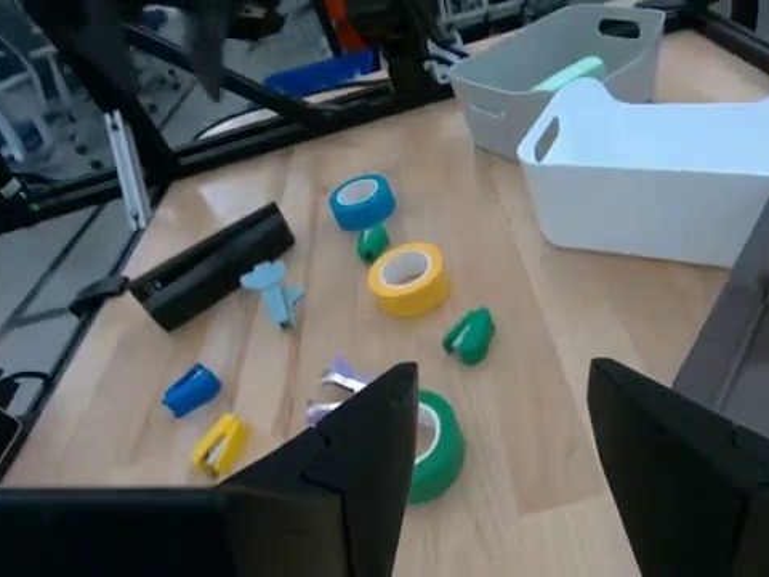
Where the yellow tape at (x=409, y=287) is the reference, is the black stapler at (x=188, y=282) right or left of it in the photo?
Left
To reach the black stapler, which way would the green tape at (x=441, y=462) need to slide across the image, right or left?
Left
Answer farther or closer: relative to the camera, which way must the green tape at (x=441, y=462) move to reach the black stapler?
Farther
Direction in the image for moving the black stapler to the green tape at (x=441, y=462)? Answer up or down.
Down
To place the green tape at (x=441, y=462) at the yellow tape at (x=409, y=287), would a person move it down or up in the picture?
Up
